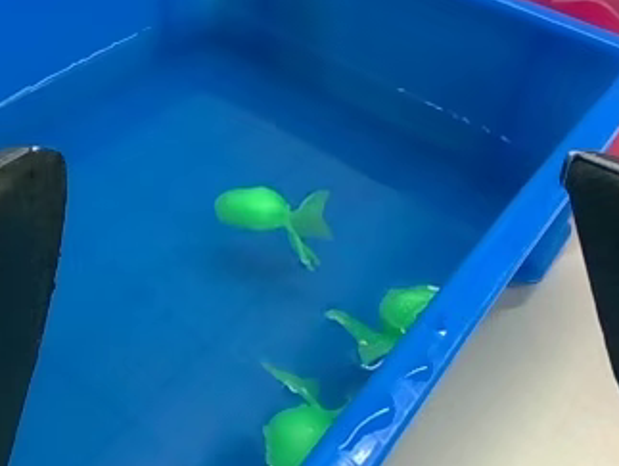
Q: I want to know how far the surface at <572, 64> is from the camera.
A: 27.4cm.
Q: 8cm: is the surface at <466, 326> farther than that from the camera? Write 1 for yes and 0 for no.
A: 1
Q: Would you say the surface at <98, 376> or the surface at <298, 150> is farther from the camera?
A: The surface at <298, 150>.
